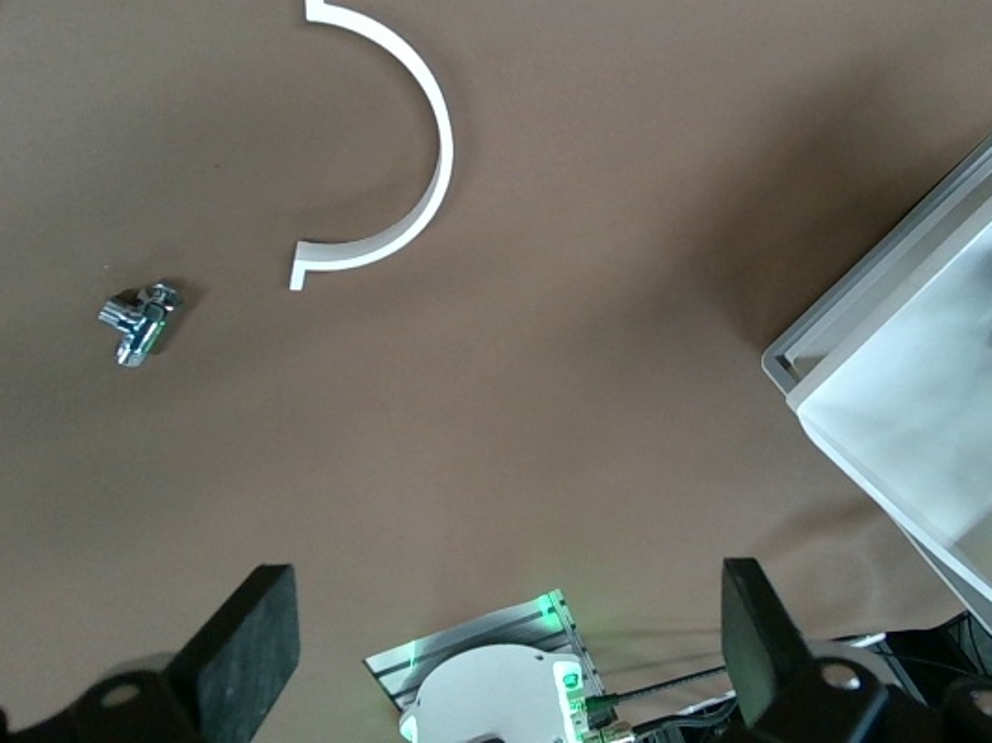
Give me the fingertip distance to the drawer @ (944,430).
0.311m.
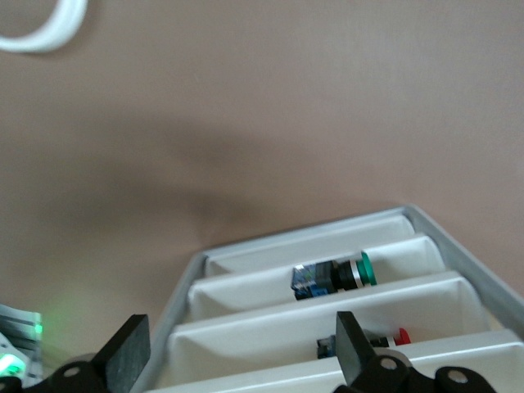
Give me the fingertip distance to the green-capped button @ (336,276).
0.162m.
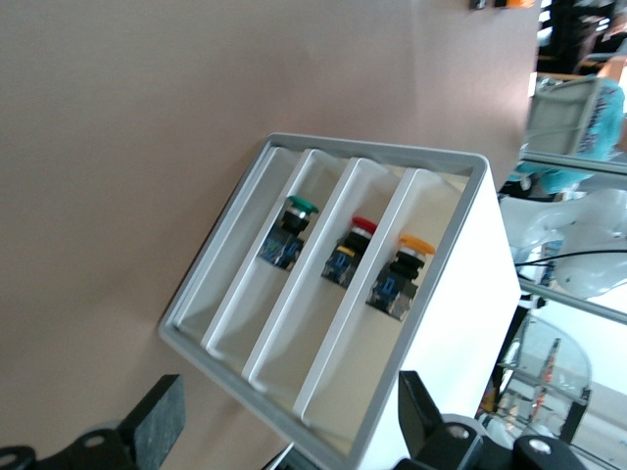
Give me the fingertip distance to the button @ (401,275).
0.216m.
